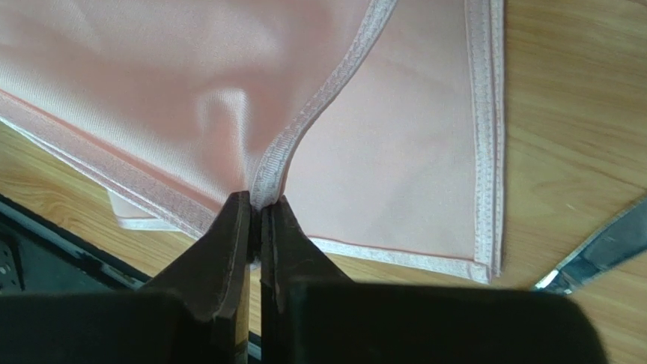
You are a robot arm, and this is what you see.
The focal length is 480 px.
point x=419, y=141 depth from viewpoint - 8.6 inches
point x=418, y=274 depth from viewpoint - 10.0 inches
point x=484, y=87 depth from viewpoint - 7.7 inches
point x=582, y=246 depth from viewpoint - 8.4 inches
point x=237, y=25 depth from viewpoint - 7.1 inches
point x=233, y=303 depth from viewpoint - 2.8 inches
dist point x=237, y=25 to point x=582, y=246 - 6.5 inches
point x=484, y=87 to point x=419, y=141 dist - 1.4 inches
